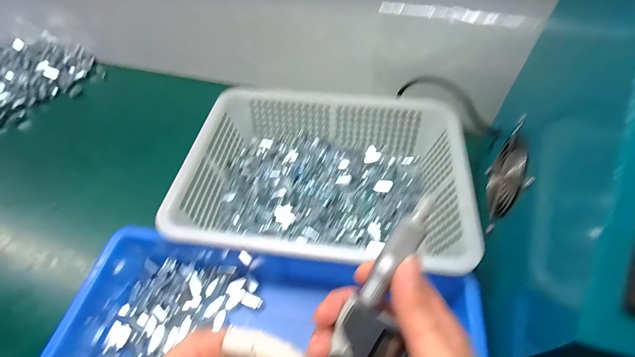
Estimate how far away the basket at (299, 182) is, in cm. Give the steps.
Edge pixels: (157, 211), (484, 250)
Actual size ≈ 40.7 cm
Size in pixels = √((484 - 157)² + (250 - 211)²) = 329 px
Focal length ≈ 310 px
Depth = focal length · actual size / size in pixels = 310 · 40.7 / 329 = 38.3 cm
